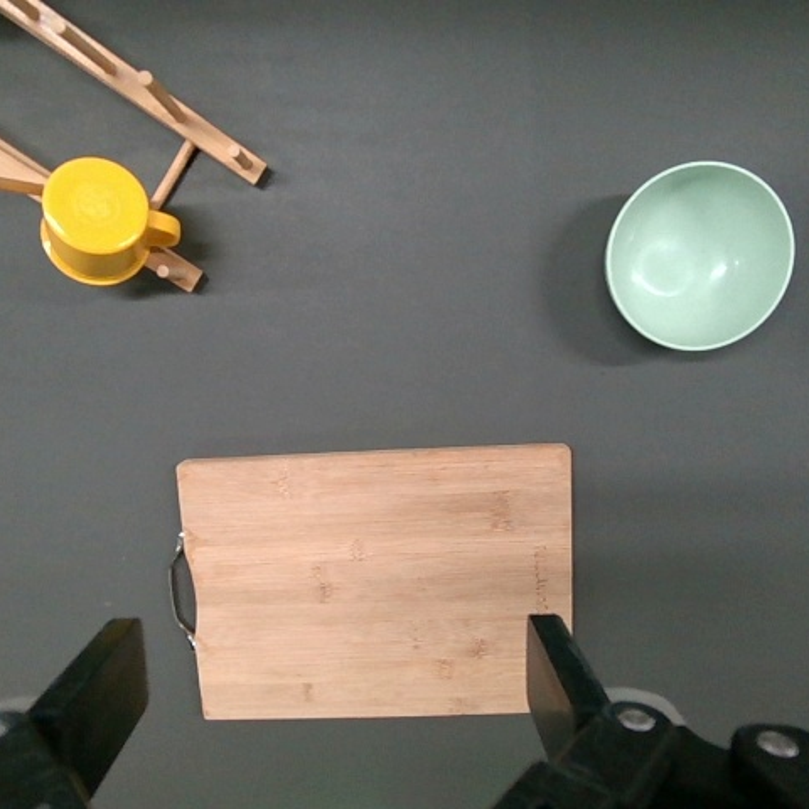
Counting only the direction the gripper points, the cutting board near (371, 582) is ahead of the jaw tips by 15.2 in.
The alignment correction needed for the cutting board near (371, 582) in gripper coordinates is 0.1 in right and 4.6 in down.
